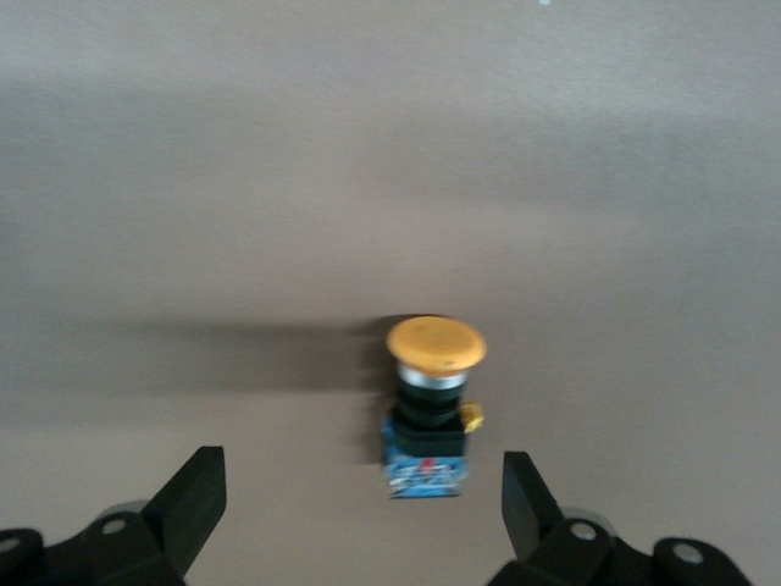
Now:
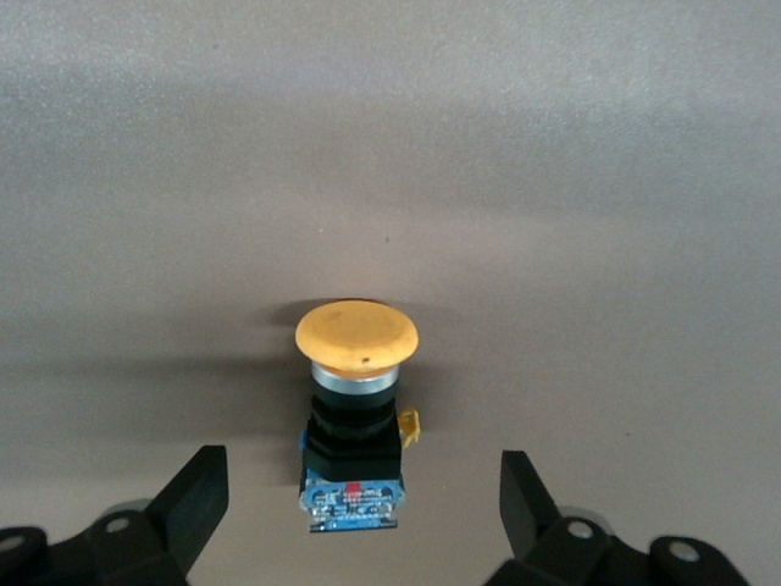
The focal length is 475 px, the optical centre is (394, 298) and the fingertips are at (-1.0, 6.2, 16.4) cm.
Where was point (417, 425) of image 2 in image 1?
[479, 414]
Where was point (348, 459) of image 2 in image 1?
[424, 439]
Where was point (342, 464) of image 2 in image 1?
[419, 443]
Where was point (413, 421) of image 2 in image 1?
[473, 412]
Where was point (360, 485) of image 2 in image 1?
[433, 460]
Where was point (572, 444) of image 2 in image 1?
[597, 435]
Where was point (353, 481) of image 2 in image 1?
[427, 457]
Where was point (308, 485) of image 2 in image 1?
[391, 460]
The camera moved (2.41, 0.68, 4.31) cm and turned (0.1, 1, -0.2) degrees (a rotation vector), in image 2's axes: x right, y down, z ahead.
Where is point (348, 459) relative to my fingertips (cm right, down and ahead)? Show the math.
Match in image 1: (424, 439)
Lens distortion: small
Without the rotation = (424, 439) rotated by (-0.1, -1, 0.2) degrees = (415, 440)
Parallax in x = 415 − 348 = 67 px
Pixels from centre = 415 − 394 = 21 px
Depth = (focal length × move right − pixels from centre × move ahead) ÷ parallax = (475 × 2.41 − 21 × 4.31) ÷ 67 = (1144.75 − 90.51) ÷ 67 = 1054.24 ÷ 67 = 15.7 cm
Right of the camera = (x − centre x) × depth ÷ focal length = (348 − 394) × 15.7 ÷ 475 = -1.5 cm
Down from the camera = (y − centre y) × depth ÷ focal length = (459 − 298) × 15.7 ÷ 475 = 5.3 cm
Offset = (right, down, depth) − fingertips = (-1.5, 5.3, 15.7) − (-1.0, 6.2, 16.4) = (-0.5, -0.9, -0.7) cm
Between the fingers? yes
